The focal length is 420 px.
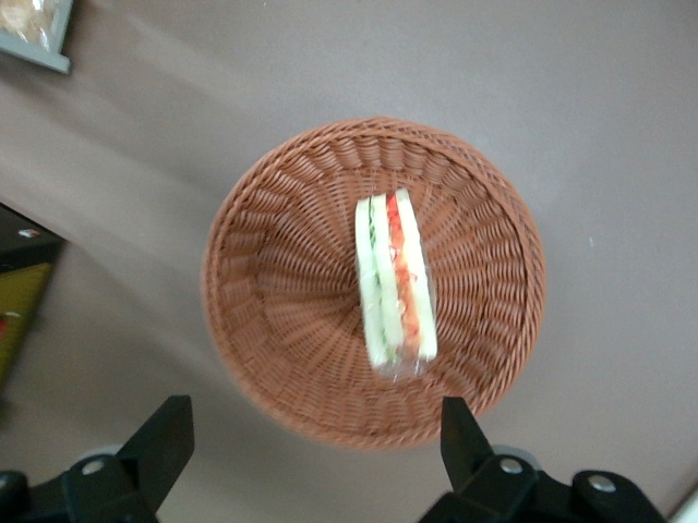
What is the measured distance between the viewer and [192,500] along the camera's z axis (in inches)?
18.91

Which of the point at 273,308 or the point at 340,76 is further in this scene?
the point at 273,308

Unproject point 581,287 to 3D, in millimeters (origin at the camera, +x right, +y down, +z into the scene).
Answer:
(221, 19, 405)

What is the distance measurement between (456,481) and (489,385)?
266mm

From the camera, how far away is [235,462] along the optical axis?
1.532 feet

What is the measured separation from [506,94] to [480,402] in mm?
274

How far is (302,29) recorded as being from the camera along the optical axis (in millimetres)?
372

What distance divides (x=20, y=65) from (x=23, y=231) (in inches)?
6.06

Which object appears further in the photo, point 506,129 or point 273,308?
point 273,308

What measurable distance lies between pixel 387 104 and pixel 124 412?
1.391ft

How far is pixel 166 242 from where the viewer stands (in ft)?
1.37

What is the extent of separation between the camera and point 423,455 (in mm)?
452

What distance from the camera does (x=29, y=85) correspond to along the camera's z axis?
39.5cm

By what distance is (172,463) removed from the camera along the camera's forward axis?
132 millimetres

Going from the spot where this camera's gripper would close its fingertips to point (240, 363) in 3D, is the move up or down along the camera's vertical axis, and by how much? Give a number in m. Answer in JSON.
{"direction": "down", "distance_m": 0.036}

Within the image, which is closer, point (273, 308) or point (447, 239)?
point (447, 239)

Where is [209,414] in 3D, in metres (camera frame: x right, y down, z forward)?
(-0.154, 0.160, 0.456)

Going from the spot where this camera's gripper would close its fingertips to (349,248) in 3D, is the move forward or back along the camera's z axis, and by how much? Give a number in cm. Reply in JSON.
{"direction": "forward", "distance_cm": 23.1}

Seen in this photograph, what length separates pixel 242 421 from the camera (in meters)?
0.46

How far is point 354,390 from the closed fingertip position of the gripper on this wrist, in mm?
272

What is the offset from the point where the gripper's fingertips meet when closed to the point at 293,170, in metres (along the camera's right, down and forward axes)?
(-0.037, -0.135, 0.197)

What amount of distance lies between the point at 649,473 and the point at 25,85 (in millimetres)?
730

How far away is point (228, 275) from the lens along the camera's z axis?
0.38 m

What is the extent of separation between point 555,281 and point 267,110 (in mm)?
316

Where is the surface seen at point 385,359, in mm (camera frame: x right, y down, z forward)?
(23, 63, 290)
